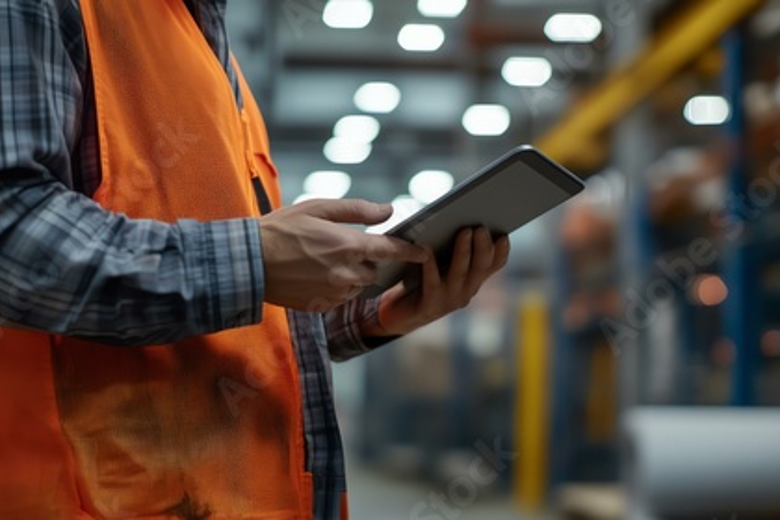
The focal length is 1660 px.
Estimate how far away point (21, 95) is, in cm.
146.6
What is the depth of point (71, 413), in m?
1.495
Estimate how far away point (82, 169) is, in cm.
155.3
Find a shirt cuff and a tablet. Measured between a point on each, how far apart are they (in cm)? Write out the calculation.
Shirt cuff: at (225, 272), depth ≈ 145.0 cm
Tablet: at (483, 207), depth ≈ 161.0 cm
Offset in the image plane ≈ 24.6 cm
Depth offset = 161.0 - 145.0 = 16.0 cm
Total distance = sqrt(offset in the image plane^2 + depth offset^2) = sqrt(24.6^2 + 16.0^2) = 29.3 cm
